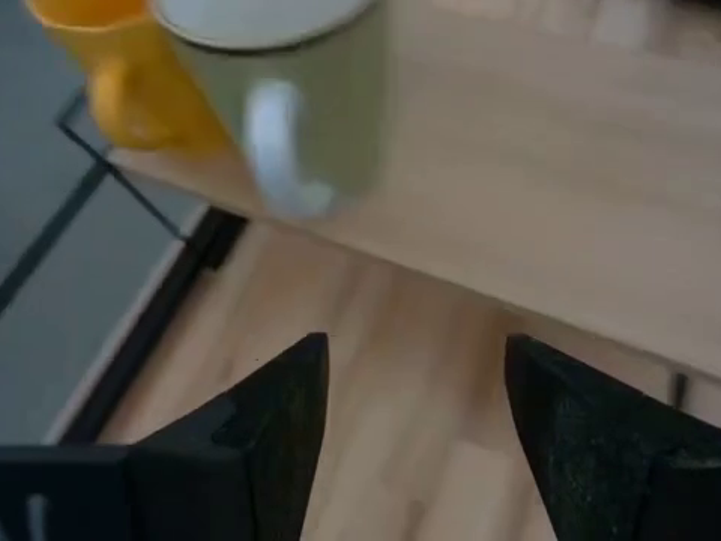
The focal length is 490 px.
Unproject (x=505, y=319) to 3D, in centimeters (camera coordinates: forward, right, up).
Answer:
(38.6, 11.7, -3.9)

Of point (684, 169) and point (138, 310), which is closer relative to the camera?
point (684, 169)

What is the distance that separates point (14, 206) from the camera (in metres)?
1.559

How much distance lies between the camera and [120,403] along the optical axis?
0.394 meters

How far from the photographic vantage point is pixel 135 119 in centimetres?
23.9

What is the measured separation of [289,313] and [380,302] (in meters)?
0.077

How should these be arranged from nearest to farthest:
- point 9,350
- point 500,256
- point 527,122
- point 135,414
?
point 500,256 → point 527,122 → point 135,414 → point 9,350

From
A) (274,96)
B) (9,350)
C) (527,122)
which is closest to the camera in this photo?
(274,96)

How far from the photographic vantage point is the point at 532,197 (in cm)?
26.5

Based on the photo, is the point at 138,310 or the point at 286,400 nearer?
the point at 286,400

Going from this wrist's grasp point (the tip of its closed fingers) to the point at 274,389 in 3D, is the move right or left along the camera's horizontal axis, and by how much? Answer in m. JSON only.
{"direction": "left", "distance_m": 0.028}

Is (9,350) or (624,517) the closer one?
(624,517)

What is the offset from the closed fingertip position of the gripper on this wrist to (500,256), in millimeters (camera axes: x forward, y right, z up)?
(143, 59, 28)

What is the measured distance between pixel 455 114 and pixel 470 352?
7.18 inches

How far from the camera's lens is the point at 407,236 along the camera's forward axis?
0.263 m

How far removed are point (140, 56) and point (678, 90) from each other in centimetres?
29.8

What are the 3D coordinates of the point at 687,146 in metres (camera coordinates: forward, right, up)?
(0.267, 0.186, 0.071)

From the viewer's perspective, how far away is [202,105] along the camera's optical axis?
0.866ft

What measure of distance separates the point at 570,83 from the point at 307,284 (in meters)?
0.250

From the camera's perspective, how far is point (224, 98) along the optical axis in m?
0.192

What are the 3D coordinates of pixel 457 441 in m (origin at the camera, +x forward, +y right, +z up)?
(0.353, 0.071, -0.125)

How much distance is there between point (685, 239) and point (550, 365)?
21.1 centimetres

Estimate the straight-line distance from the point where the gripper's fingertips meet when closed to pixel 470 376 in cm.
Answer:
27.8

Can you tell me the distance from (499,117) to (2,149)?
1.905m

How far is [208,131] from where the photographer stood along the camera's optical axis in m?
0.284

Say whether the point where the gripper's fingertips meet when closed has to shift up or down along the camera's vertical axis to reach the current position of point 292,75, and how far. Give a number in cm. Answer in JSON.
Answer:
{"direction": "up", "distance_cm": 9.1}

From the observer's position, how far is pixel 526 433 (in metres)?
0.094
